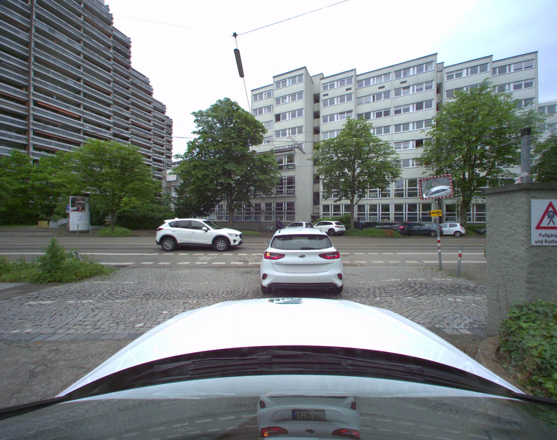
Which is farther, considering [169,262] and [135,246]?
[135,246]

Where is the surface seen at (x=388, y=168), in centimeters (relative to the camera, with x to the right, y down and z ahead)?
(996, -463, 1955)

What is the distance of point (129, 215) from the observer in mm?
26850

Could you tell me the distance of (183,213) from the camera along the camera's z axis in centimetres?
2655

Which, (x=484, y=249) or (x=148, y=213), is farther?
(x=148, y=213)

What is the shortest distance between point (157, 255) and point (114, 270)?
104 inches

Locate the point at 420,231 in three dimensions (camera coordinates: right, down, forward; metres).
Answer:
(14.56, 1.36, 22.04)

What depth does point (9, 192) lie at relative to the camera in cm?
2641

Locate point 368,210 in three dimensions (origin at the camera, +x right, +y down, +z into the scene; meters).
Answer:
(13.99, -1.31, 33.94)

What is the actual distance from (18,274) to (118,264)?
8.39 ft

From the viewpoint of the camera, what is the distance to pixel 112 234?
65.3ft

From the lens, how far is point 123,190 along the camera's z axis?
22263 millimetres

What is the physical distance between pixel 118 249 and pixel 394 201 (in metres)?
33.8

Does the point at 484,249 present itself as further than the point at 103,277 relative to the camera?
No

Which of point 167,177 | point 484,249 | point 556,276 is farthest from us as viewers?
point 167,177

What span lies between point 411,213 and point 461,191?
250 inches

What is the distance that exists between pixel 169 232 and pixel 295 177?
21.8 m

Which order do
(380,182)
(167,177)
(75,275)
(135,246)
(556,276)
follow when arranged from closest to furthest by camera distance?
(75,275)
(556,276)
(135,246)
(380,182)
(167,177)

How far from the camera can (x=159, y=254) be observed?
32.7 ft

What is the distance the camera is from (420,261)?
856 cm

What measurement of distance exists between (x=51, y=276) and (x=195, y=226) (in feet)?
17.8

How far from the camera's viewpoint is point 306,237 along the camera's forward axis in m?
4.51

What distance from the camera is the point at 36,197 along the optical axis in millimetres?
39401
